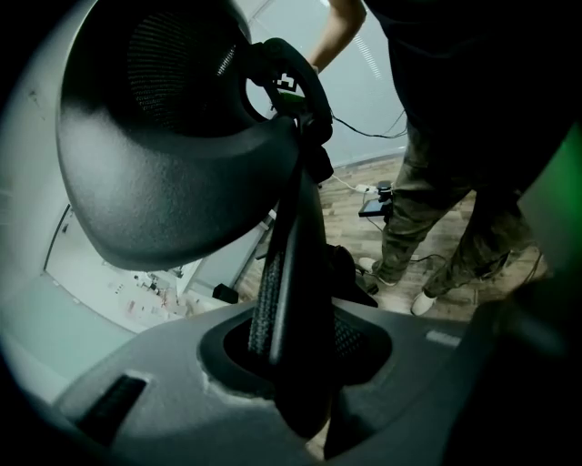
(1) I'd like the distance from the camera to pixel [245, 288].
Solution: 1.66 m
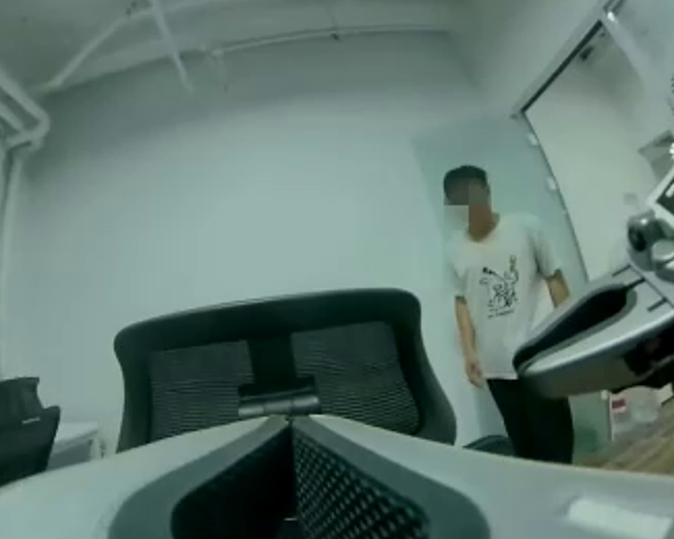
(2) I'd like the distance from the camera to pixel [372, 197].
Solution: 2.04 m
